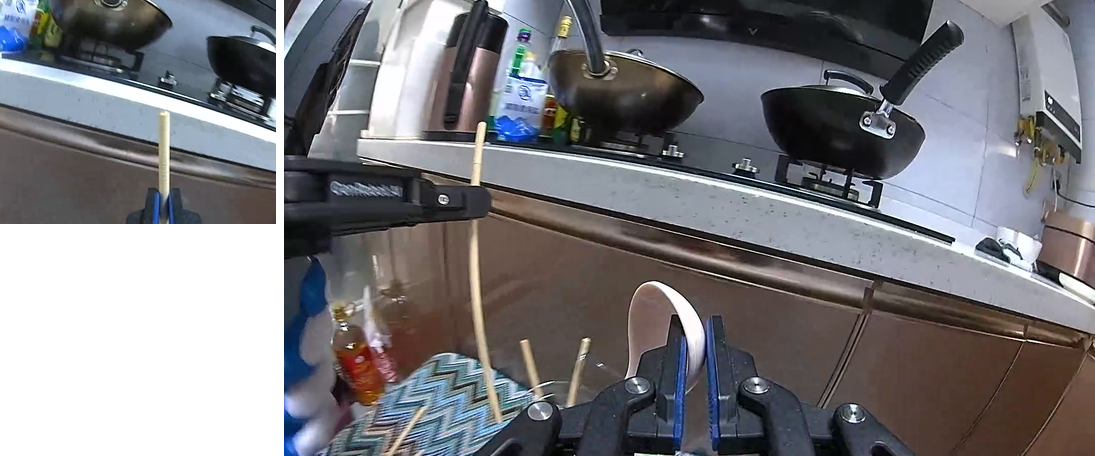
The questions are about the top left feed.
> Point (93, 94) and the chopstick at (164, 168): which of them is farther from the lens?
Point (93, 94).
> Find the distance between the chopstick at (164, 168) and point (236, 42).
Roughly 43.8 centimeters.
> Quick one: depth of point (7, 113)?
Roughly 24.6 centimeters.
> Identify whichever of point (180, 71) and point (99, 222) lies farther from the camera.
Point (180, 71).
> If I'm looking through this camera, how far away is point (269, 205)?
Roughly 29.3 centimeters.
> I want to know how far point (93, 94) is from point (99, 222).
Roughly 19.5 centimeters.
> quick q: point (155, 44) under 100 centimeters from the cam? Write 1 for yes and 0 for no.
1
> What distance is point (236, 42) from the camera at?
Roughly 44.7 centimeters.
